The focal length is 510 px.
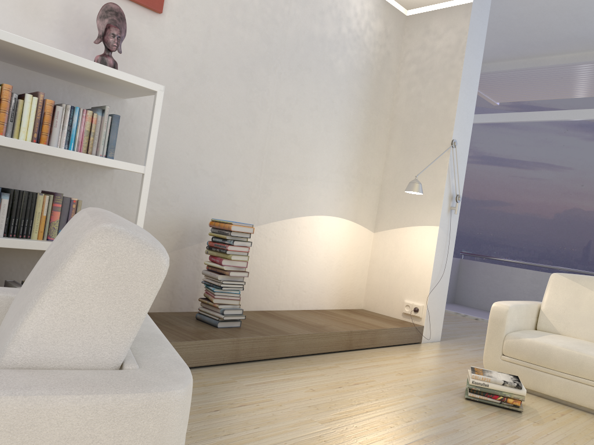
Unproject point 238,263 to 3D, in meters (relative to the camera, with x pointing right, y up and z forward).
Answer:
(-0.39, -0.28, 3.42)

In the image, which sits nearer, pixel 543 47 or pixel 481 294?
pixel 543 47

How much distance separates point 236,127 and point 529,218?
8838 mm

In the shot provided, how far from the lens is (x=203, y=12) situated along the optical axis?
140 inches

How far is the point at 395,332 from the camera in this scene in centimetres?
438

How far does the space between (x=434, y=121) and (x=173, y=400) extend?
4448 mm

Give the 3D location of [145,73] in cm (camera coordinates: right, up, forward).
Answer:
(-97, 96, 329)

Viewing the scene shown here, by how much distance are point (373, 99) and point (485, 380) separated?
113 inches

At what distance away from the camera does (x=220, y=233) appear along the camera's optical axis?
3455mm

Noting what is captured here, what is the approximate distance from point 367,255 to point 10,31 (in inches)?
141

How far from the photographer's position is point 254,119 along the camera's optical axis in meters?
3.96

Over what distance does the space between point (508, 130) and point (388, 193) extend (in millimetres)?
6988

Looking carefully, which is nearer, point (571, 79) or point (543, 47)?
point (543, 47)

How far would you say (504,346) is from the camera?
3.63m

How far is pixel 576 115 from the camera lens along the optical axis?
6429mm

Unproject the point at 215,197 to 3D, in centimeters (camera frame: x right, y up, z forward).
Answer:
(-60, 19, 377)

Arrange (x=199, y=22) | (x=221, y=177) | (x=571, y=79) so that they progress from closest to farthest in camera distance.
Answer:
1. (x=199, y=22)
2. (x=221, y=177)
3. (x=571, y=79)

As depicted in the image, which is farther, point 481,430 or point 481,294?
point 481,294

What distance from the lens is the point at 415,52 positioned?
16.8ft

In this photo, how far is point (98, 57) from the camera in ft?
9.22

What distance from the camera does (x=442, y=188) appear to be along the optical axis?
4737 millimetres

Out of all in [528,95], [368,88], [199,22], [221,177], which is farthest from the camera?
[528,95]

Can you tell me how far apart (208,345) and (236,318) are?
0.43 m
